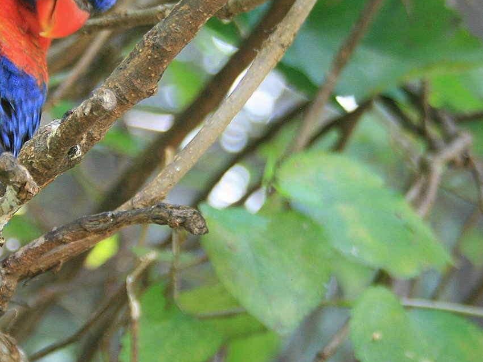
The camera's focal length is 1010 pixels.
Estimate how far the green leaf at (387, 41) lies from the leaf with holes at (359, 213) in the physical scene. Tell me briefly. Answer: The leaf with holes at (359, 213) and the green leaf at (387, 41) are 4.0 inches apart.
